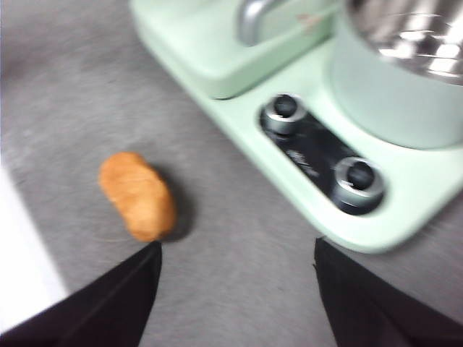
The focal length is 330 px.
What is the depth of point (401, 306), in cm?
7.6
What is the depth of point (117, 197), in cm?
28.9
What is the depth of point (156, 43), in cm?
34.9
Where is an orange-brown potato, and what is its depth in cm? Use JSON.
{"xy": [132, 186], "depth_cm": 29.2}
